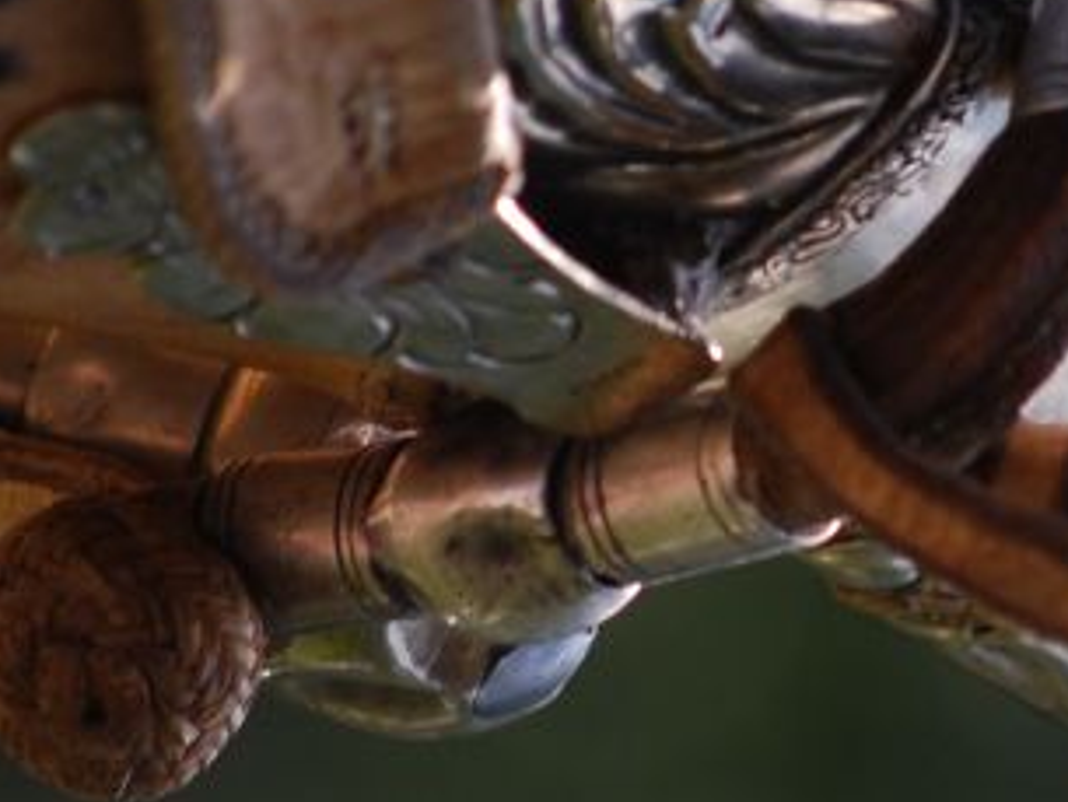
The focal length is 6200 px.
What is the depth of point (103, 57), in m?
0.41
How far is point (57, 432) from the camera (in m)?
0.49
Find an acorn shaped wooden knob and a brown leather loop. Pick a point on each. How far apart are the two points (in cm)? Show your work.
Acorn shaped wooden knob: pixel (110, 646), depth ≈ 45.4 cm
Brown leather loop: pixel (1041, 166), depth ≈ 43.2 cm
Offset in the image plane ≈ 7.6 cm
Depth offset = 45.4 - 43.2 = 2.2 cm
Distance = √(offset in the image plane² + depth offset²) = √(7.6² + 2.2²) = 7.9 cm
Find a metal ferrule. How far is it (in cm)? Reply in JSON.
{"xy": [667, 502], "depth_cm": 44.6}
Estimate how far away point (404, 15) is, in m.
0.41
